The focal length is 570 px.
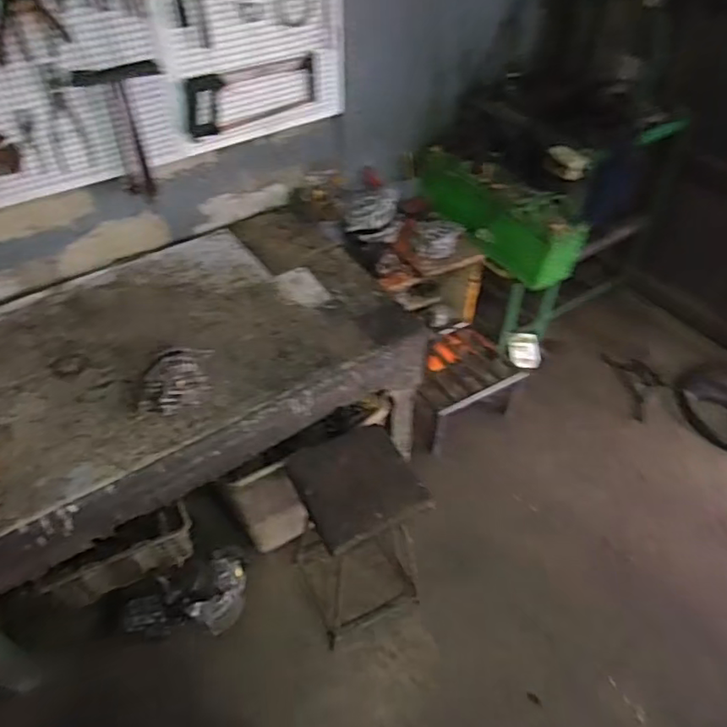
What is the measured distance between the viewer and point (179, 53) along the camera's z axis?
1.41 m

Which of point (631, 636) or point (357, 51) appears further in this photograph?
point (357, 51)

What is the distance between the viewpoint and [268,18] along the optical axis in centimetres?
148.3

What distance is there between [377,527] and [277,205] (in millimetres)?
1149

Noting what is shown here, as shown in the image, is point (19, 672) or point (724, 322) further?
point (724, 322)

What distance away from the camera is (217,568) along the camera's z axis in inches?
56.18

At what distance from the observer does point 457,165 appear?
80.38 inches

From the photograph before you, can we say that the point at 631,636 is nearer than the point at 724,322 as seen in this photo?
Yes

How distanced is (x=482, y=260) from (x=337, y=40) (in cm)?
81.6

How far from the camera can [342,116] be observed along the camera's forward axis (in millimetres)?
1855

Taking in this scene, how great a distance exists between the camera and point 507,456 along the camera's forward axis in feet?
6.18

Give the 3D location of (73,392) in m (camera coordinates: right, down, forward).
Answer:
(-0.685, 0.069, 1.352)

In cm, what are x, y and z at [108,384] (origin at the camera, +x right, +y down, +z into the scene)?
(-60.5, 4.9, 136.2)

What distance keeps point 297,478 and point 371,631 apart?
19.86 inches

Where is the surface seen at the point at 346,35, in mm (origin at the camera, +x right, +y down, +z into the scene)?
(-51, -971, 1699)

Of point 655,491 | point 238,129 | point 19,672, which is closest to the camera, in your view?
point 19,672

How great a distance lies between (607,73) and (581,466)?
167.3 centimetres

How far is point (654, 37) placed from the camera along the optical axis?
5.812 ft

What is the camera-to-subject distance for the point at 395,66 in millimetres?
1887

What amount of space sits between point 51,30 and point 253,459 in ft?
3.42

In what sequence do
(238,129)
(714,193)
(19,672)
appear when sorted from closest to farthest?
(19,672) < (238,129) < (714,193)

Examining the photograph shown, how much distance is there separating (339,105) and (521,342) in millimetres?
1128

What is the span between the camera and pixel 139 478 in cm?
118.6
